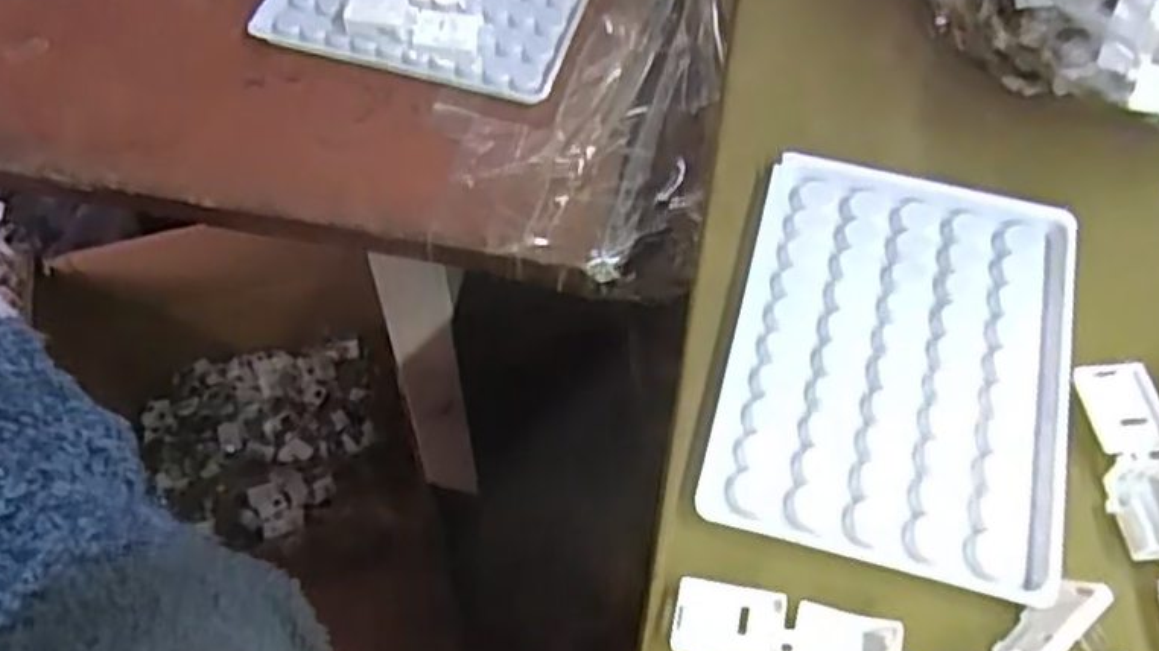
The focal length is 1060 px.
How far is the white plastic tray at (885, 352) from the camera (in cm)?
30.5
